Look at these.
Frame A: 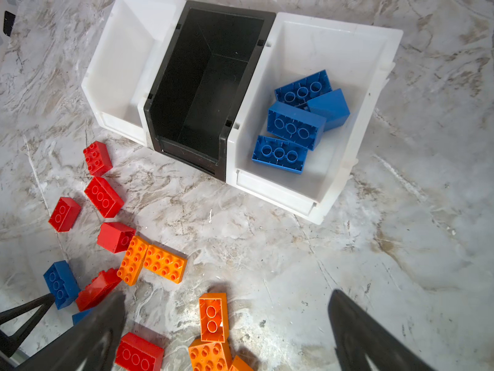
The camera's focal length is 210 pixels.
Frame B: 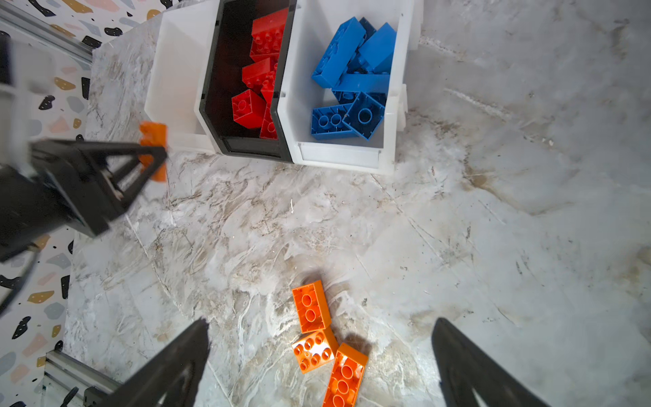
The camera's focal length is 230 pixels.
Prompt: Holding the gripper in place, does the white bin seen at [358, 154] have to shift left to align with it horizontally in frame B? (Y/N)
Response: Y

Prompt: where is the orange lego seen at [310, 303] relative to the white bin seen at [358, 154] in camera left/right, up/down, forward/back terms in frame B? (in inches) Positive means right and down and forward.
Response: [-2.0, 6.2, 1.3]

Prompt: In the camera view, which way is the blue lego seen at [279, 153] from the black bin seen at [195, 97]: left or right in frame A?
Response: right

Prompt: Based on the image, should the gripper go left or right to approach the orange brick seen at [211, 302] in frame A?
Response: left

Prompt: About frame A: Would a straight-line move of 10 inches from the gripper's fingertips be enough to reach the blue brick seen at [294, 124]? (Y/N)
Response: Y

